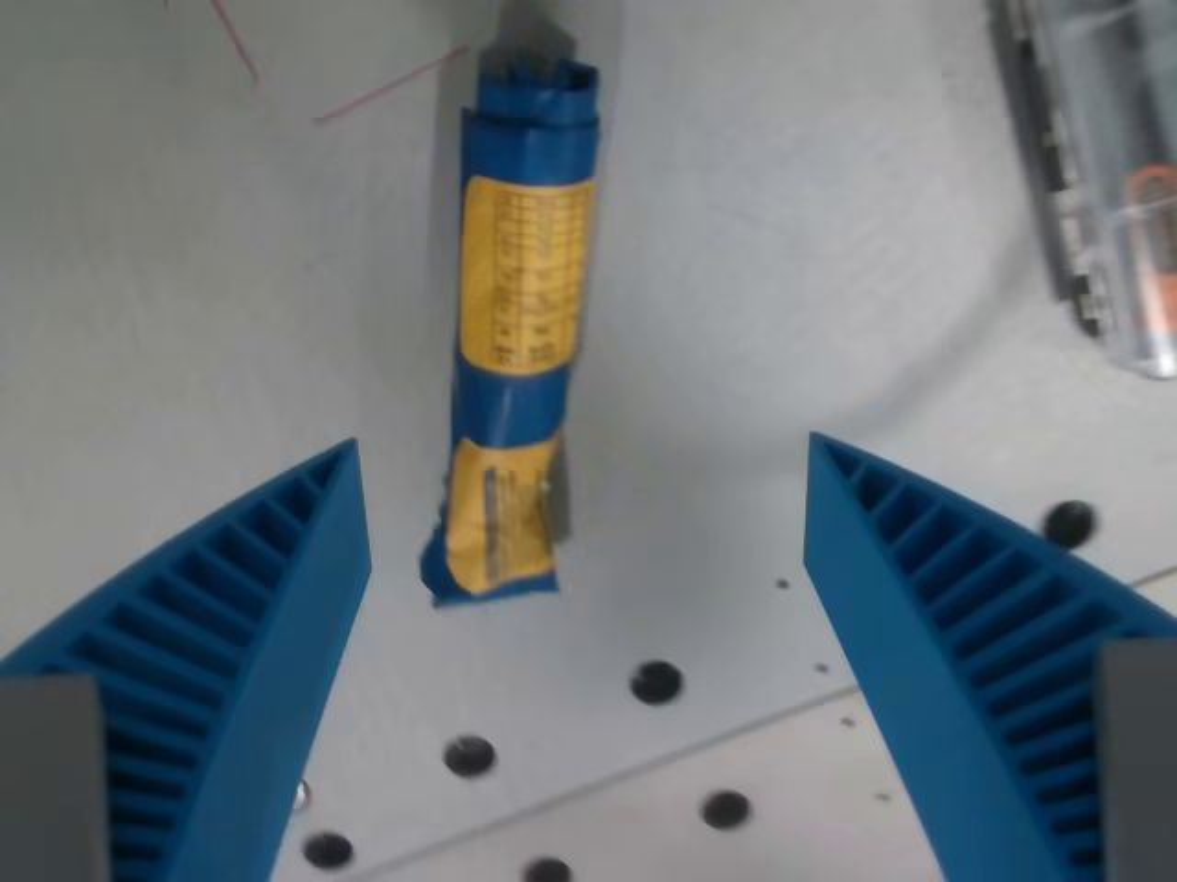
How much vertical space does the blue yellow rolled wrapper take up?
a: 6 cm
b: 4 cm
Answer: b
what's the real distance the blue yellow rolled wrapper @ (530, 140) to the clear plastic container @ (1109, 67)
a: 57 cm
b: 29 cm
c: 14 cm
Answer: c
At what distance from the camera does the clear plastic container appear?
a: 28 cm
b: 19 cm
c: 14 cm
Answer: a
